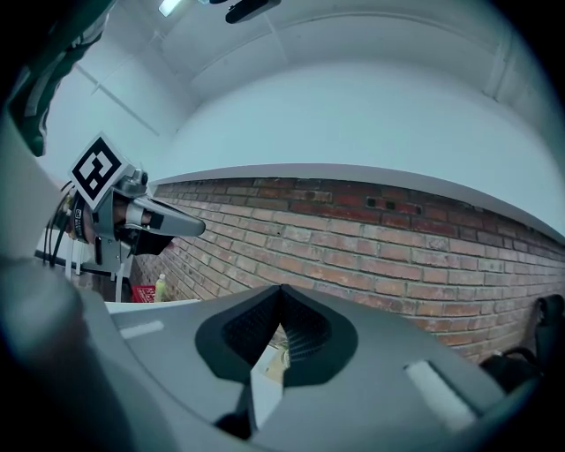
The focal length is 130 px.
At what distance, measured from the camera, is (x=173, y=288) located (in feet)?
2.236

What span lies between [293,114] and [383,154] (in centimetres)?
47.2

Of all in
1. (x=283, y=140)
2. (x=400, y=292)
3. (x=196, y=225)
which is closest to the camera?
(x=196, y=225)

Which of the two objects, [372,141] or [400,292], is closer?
[400,292]

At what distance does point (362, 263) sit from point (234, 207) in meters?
0.639

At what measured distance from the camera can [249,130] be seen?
646mm

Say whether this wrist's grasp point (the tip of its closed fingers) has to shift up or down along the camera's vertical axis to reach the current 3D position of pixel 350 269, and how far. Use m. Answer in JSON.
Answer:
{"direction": "down", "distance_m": 0.108}

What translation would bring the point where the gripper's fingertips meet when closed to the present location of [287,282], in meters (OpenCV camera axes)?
(0.023, 0.168, 0.363)

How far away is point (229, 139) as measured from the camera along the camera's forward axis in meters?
0.695

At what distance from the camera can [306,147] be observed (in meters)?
0.459

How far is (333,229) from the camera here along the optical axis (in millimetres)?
475

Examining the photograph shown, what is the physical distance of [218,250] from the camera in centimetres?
63.4

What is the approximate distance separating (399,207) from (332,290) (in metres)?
0.392

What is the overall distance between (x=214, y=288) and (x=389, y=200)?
0.857 metres

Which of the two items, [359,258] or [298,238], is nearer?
[359,258]

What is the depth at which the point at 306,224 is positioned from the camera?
20.36 inches

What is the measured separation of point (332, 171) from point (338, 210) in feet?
0.484

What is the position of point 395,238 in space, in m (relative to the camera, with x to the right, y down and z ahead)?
(0.390, 0.057, 0.384)

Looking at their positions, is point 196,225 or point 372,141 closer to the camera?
point 196,225

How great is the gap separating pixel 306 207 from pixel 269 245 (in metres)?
0.219

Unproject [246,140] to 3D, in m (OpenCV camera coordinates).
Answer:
(-0.187, -0.422, 0.615)

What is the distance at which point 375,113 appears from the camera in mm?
401

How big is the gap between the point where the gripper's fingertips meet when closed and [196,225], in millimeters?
117

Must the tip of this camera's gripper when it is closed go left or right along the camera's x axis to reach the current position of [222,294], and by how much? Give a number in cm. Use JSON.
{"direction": "left", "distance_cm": 27.1}

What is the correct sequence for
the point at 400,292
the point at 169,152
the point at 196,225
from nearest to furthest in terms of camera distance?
the point at 196,225, the point at 400,292, the point at 169,152

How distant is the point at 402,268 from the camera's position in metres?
0.346

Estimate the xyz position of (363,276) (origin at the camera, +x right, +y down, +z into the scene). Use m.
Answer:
(0.267, 0.181, 0.389)
